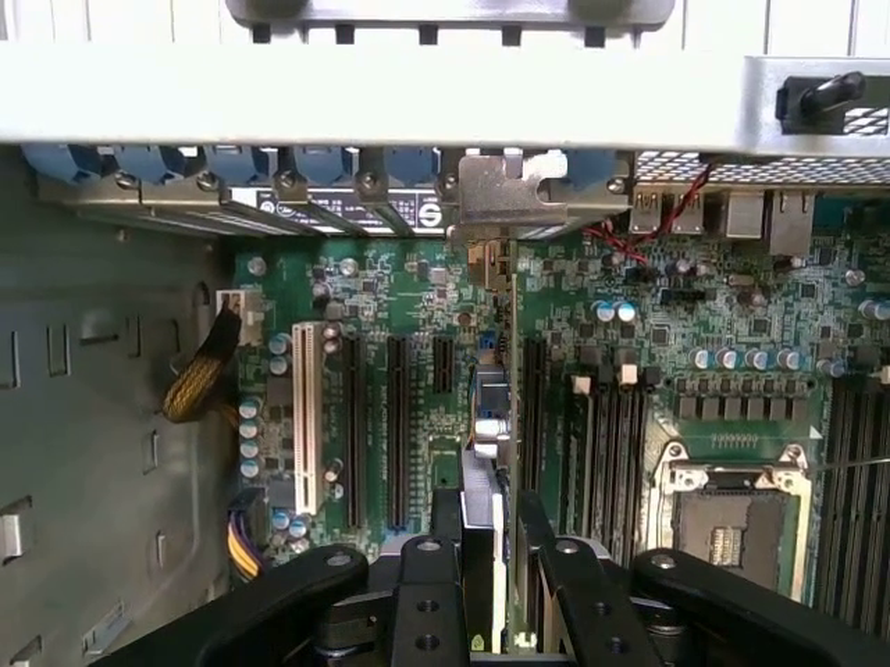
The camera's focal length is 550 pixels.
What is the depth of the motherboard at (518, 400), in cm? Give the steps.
Physical size ≈ 27.5 cm
Edges: (241, 400), (836, 400)
Size in pixels = 836 − 241 = 595 px
Distance = focal length × physical size / size in pixels = 550 × 27.5 / 595 = 25.4 cm
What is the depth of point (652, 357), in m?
0.249
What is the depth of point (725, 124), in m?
0.093
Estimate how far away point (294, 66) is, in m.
0.092
